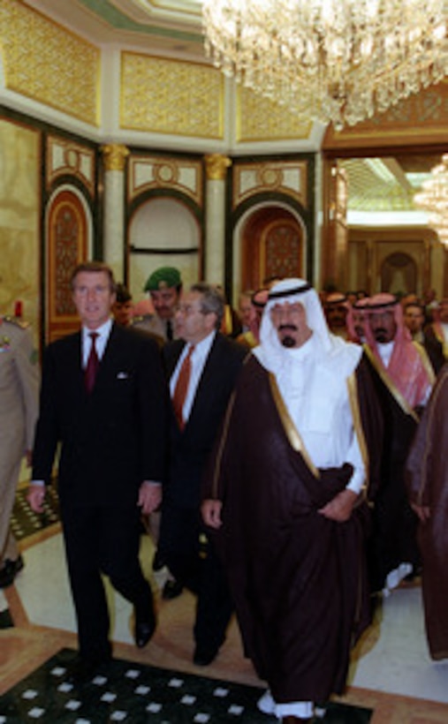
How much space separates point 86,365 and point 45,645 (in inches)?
51.5

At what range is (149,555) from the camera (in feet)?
15.3

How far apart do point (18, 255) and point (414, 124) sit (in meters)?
5.88

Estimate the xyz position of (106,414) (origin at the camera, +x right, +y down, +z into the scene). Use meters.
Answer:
(-0.47, 0.21, 3.02)

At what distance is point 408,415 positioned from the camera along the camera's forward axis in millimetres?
4176

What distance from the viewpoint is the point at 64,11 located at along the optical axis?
9.58 meters

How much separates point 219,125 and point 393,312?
312 inches

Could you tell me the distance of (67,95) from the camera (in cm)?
1012

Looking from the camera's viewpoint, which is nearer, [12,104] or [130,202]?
[12,104]

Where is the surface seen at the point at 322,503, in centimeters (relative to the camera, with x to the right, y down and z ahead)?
(35, 51, 272)

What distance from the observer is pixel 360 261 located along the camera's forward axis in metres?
22.5

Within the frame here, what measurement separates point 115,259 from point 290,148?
307cm

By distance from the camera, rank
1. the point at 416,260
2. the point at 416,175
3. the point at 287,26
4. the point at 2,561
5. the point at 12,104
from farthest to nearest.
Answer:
the point at 416,260, the point at 416,175, the point at 12,104, the point at 287,26, the point at 2,561

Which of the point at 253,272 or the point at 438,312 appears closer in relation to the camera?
the point at 438,312

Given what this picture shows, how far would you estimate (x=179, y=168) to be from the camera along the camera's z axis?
449 inches

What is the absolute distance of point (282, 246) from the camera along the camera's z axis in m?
12.0

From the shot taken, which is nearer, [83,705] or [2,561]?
[83,705]

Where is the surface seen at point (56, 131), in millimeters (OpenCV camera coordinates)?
(-2180, -2989, 9891)

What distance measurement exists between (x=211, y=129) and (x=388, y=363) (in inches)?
317

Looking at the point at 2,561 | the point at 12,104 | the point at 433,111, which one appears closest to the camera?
the point at 2,561

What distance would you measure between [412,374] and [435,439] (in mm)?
1108

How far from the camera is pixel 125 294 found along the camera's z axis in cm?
595

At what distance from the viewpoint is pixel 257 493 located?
2.81 metres
